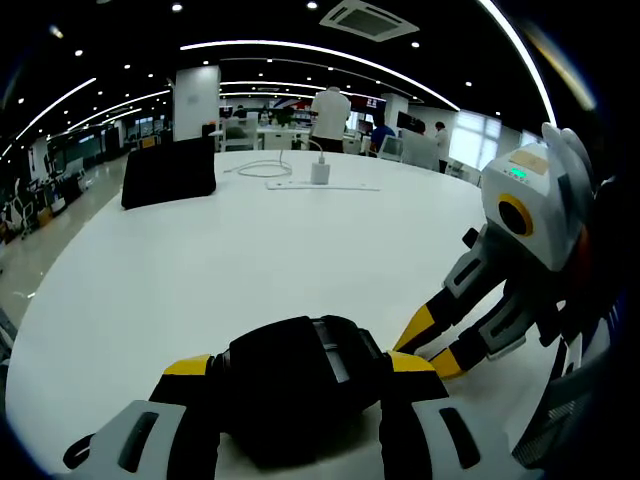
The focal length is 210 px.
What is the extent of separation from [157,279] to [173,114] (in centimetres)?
588.5

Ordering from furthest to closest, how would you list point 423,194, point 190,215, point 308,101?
point 308,101, point 423,194, point 190,215

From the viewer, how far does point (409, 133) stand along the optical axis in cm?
126.3

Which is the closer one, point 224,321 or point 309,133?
point 224,321

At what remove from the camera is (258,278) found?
0.722 ft

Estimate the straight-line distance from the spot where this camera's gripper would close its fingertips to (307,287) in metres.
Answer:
0.104

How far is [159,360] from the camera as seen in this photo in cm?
12.5

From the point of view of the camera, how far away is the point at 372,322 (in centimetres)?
18.6

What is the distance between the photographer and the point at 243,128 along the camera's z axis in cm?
244.6

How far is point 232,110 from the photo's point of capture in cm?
472.2

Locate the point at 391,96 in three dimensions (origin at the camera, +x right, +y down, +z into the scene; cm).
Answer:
(254.6, -490.0, 492.2)

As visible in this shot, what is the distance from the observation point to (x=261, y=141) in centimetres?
283.8

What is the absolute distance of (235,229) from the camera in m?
0.297

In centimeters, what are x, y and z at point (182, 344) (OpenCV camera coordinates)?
(-10.6, 7.5, 14.3)

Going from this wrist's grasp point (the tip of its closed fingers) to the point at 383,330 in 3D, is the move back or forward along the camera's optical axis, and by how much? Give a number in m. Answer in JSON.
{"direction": "forward", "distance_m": 0.063}

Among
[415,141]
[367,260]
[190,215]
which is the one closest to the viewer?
[367,260]

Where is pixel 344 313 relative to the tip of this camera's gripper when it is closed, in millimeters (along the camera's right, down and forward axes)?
(29, -3, 77)

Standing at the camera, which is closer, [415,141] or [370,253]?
[370,253]

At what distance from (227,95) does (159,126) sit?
2.179 metres

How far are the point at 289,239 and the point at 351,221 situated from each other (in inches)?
4.85

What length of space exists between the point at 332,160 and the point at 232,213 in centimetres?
62.3

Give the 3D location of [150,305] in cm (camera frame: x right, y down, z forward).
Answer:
(-16.0, 5.2, 16.6)

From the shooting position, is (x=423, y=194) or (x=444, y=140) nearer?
(x=423, y=194)

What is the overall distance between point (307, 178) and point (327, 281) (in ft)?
1.283

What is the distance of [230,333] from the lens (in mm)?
161

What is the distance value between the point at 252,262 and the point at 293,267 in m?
0.048

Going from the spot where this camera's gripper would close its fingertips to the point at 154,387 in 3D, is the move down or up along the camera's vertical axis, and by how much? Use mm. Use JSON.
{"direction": "down", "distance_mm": 43}
